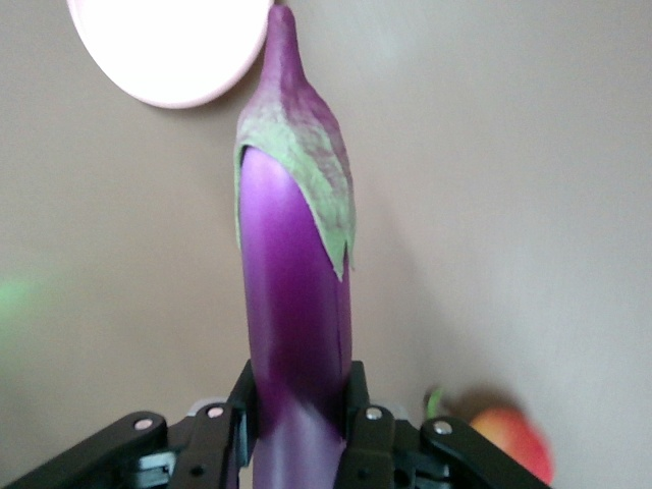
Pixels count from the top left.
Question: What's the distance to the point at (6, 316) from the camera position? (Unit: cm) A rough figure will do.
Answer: Measured from the camera, the point at (6, 316) is 51 cm away.

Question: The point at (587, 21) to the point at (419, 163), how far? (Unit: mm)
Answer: The vector from the point at (587, 21) to the point at (419, 163) has a length of 167 mm.

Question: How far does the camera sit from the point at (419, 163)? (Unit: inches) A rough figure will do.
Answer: The point at (419, 163) has a depth from the camera of 14 in.

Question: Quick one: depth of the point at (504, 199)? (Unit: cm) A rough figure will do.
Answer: Seen from the camera, the point at (504, 199) lies at a depth of 36 cm.

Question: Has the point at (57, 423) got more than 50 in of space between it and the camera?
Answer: nope

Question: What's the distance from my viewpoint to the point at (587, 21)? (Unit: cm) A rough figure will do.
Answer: Along the camera's viewing axis, the point at (587, 21) is 31 cm out.

